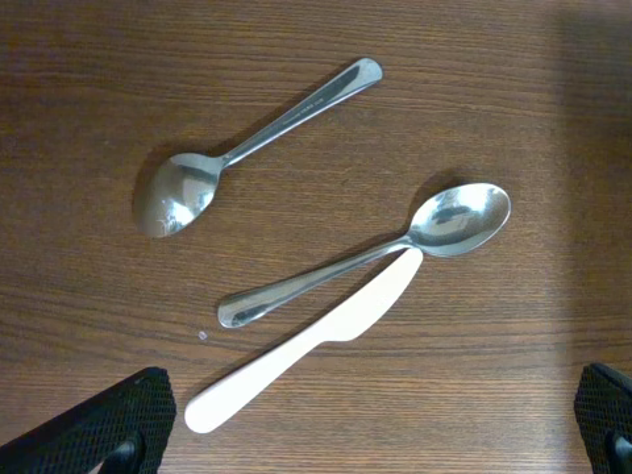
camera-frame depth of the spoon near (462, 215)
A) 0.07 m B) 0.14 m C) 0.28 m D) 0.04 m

C) 0.28 m

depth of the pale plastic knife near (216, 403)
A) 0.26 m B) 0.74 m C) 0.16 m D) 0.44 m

A) 0.26 m

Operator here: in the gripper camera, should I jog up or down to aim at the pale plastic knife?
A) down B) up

A) down

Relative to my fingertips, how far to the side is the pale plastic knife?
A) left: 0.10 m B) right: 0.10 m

A) left: 0.10 m

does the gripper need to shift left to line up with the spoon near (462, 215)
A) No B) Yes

A) No

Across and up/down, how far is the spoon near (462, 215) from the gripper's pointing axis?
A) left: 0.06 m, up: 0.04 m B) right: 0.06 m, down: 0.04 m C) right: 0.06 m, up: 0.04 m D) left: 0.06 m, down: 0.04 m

B) right: 0.06 m, down: 0.04 m

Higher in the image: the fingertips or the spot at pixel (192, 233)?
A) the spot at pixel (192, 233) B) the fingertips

A) the spot at pixel (192, 233)

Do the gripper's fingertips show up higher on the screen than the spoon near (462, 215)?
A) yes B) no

B) no

